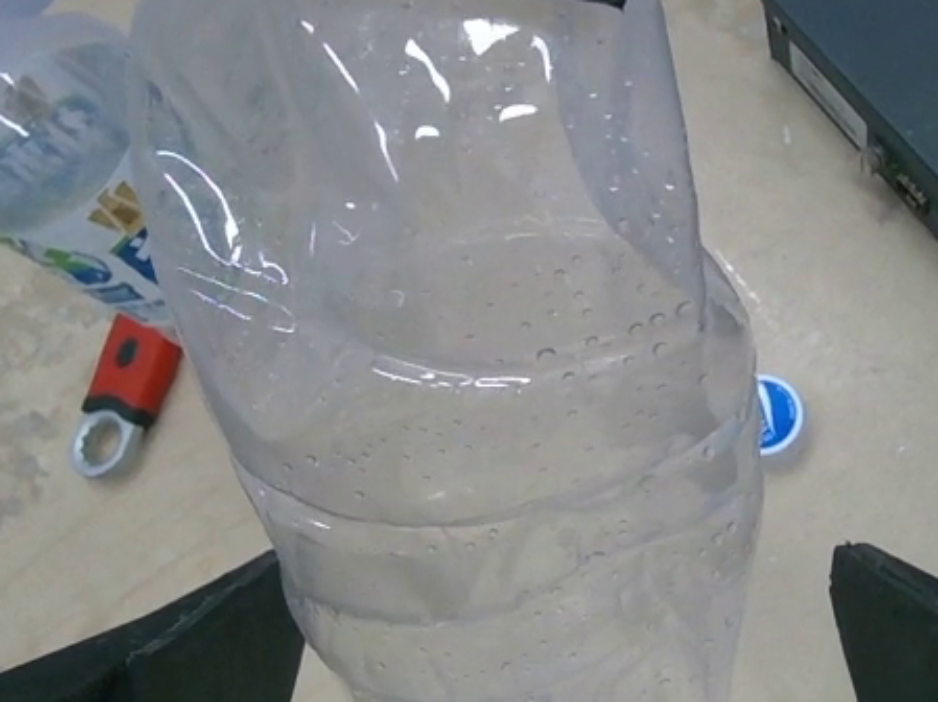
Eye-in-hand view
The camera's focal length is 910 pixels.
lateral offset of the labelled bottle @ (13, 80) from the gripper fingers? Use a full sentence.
The left/right gap between the gripper fingers and the labelled bottle @ (13, 80) measures 15.1 centimetres left.

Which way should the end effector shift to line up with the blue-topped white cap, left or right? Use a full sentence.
In this image, the blue-topped white cap sits on the gripper's right.

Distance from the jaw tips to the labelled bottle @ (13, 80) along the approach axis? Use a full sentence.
The forward distance from the fingertips along the gripper's pointing direction to the labelled bottle @ (13, 80) is 14.7 centimetres.

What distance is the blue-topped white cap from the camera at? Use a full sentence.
The camera sees the blue-topped white cap at a depth of 31.0 centimetres.

